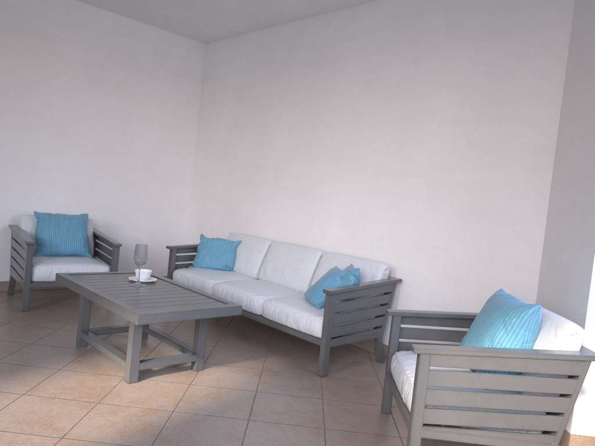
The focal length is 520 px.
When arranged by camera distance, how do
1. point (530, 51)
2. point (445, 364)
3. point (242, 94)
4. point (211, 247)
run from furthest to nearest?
point (242, 94) > point (211, 247) > point (530, 51) > point (445, 364)

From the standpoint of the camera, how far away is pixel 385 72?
166 inches

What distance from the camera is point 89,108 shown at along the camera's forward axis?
5296 millimetres

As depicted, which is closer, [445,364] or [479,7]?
[445,364]

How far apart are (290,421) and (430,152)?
2.21 m

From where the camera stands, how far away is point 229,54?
5799 mm

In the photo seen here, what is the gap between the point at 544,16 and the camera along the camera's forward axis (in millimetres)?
3317

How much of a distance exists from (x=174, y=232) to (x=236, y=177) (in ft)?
3.75

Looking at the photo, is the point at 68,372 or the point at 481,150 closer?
the point at 68,372

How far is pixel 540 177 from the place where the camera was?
3.30m

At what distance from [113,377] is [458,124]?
2870 millimetres

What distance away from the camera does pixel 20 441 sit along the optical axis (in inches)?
88.8

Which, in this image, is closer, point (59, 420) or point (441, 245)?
point (59, 420)

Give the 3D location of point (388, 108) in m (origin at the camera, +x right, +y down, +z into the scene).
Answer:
(0.74, -0.93, 4.18)

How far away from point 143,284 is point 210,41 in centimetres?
354

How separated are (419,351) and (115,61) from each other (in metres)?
4.62

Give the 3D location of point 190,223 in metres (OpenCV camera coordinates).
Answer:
(-1.29, 0.00, 6.22)

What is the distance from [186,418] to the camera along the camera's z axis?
265 cm

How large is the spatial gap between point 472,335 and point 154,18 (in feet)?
14.9

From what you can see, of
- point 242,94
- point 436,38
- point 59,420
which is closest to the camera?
point 59,420

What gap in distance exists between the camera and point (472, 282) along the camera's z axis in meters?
3.60

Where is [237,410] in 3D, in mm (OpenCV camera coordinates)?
(-328, 1024, 2807)

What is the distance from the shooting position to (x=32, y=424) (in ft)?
7.94
